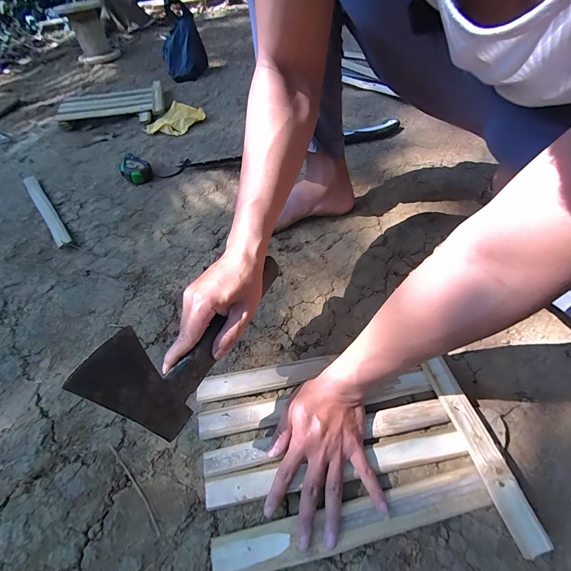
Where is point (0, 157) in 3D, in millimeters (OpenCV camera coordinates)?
(-895, -402, 935)

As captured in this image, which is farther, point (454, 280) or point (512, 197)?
point (454, 280)

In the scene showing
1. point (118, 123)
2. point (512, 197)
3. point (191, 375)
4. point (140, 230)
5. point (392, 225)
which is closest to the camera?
point (512, 197)

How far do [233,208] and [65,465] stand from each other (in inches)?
21.30

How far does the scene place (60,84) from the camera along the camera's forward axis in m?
1.316

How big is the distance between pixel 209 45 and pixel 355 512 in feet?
6.622

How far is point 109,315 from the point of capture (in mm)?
547

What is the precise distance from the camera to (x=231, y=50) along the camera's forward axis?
146.6 cm

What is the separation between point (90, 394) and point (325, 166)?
0.501 metres

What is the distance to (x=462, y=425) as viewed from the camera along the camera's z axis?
373 mm

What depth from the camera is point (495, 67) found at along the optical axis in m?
0.237

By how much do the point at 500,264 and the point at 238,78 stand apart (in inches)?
53.83

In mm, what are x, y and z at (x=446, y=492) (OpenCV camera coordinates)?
(187, 240, 345)

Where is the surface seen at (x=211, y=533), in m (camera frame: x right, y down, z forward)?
(-0.087, 0.293, 0.352)

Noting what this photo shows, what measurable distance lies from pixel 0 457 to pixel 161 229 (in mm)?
459

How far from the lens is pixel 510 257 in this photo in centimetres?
19.7

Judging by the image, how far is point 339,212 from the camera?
0.620 m

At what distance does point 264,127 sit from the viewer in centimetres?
35.4

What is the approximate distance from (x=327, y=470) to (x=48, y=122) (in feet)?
4.614

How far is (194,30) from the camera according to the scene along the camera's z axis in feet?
4.030

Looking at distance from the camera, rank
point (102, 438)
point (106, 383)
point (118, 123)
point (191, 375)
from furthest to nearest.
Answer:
1. point (118, 123)
2. point (102, 438)
3. point (191, 375)
4. point (106, 383)

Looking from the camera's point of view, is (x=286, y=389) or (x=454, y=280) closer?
(x=454, y=280)

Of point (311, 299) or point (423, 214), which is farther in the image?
point (423, 214)
